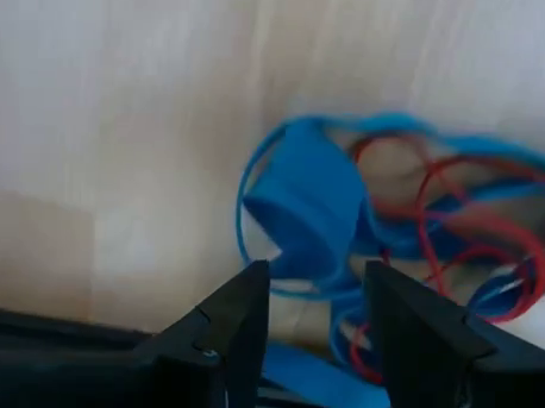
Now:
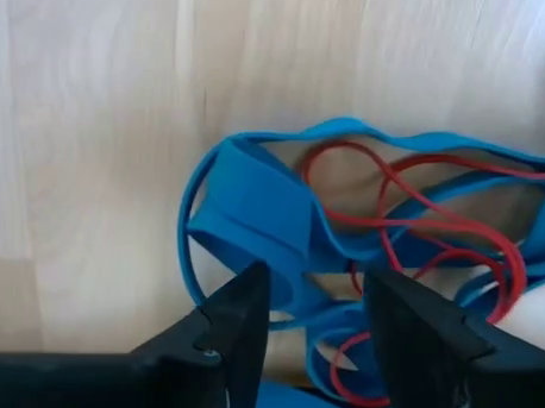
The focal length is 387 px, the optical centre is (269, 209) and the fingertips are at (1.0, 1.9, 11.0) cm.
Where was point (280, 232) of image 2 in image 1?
[334, 211]
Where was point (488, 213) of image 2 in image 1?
[521, 216]
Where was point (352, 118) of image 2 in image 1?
[407, 114]
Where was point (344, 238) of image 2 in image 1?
[383, 224]
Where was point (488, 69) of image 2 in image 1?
[544, 79]
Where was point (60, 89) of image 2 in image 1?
[143, 63]
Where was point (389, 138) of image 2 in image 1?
[438, 136]
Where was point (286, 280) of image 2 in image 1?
[332, 256]
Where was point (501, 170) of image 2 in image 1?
[539, 178]
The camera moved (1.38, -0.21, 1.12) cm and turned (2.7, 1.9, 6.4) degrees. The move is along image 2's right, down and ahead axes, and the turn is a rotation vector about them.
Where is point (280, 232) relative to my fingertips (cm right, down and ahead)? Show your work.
Same point in image 1: (334, 211)
Lens distortion: small
Corrected for the turn = (334, 211) rotated by (-2.7, -1.9, -6.4) degrees = (322, 223)
Disparity in x = 322 − 280 = 42 px
Pixels from centre = 322 − 269 = 53 px
Depth = (focal length × move right − pixels from centre × move ahead) ÷ disparity = (387 × 1.38 − 53 × 1.12) ÷ 42 = (534.06 − 59.36) ÷ 42 = 474.7 ÷ 42 = 11.3 cm
Right of the camera = (x − centre x) × depth ÷ focal length = (280 − 269) × 11.3 ÷ 387 = 0.3 cm
Down from the camera = (y − centre y) × depth ÷ focal length = (232 − 209) × 11.3 ÷ 387 = 0.7 cm
Offset = (right, down, depth) − fingertips = (0.3, 0.7, 11.3) − (1.0, 1.9, 11.0) = (-0.7, -1.2, 0.3) cm
Between the fingers? maybe
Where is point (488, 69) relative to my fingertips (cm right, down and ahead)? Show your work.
Same point in image 1: (544, 79)
Lens distortion: small
Corrected for the turn = (544, 79) rotated by (-2.7, -1.9, -6.4) degrees = (507, 74)
Disparity in x = 507 − 488 = 19 px
Pixels from centre = 507 − 269 = 238 px
Depth = (focal length × move right − pixels from centre × move ahead) ÷ disparity = (387 × 1.38 − 238 × 1.12) ÷ 19 = (534.06 − 266.56) ÷ 19 = 267.5 ÷ 19 = 14.1 cm
Right of the camera ≈ 8.1 cm
Down from the camera ≈ -5.2 cm
Offset = (right, down, depth) − fingertips = (8.1, -5.2, 14.1) − (1.0, 1.9, 11.0) = (7.1, -7.1, 3.1) cm
Between the fingers? no
